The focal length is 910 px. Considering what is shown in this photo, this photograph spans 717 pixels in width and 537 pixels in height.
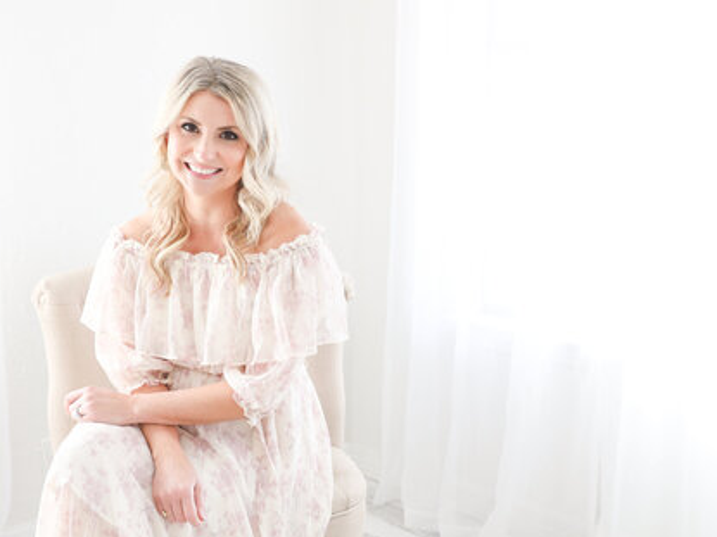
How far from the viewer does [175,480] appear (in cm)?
160

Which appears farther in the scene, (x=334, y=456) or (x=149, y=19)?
(x=149, y=19)

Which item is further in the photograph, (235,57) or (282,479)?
(235,57)

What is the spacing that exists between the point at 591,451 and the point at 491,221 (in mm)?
690

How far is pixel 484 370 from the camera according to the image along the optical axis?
272cm

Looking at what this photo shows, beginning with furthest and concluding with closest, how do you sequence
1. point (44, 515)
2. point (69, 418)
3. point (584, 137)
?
point (584, 137) > point (69, 418) > point (44, 515)

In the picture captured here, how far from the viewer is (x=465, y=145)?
103 inches

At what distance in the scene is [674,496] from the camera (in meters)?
2.33

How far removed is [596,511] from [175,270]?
1386 mm

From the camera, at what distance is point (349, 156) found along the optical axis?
10.3 feet

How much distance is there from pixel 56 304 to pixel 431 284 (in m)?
1.15

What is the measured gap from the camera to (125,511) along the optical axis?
154 centimetres

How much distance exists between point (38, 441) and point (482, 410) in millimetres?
1302

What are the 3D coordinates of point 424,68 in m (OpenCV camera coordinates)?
(0.19, -0.58, 2.72)

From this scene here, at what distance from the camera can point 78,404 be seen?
170 cm

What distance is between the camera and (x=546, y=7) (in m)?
2.53

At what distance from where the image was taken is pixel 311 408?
1899mm

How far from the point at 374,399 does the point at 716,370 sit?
1304 millimetres

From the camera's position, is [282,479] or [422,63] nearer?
[282,479]

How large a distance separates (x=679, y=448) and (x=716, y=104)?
2.70ft

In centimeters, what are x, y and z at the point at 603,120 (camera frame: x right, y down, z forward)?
(61, -37, 240)

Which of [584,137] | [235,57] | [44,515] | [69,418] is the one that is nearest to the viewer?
[44,515]

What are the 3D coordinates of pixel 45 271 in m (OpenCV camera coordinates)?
(-0.87, 0.01, 2.46)
